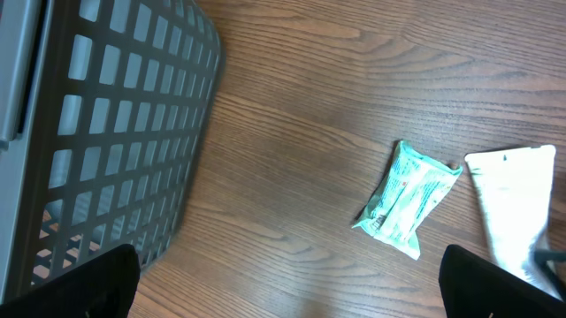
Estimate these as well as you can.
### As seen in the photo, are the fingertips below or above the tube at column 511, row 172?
below

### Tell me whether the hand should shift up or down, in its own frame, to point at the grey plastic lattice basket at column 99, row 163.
down

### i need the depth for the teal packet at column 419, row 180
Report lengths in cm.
approx. 34.0 centimeters

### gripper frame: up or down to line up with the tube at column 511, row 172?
down

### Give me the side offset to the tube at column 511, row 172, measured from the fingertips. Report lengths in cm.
25.7 centimeters to the right

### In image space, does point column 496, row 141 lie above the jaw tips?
yes

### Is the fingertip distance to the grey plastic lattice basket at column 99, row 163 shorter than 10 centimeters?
no

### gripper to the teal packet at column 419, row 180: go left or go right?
right

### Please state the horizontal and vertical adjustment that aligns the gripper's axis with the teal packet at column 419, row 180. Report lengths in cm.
16.1 centimeters to the right and 9.9 centimeters down

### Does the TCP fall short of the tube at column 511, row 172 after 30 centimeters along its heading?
no

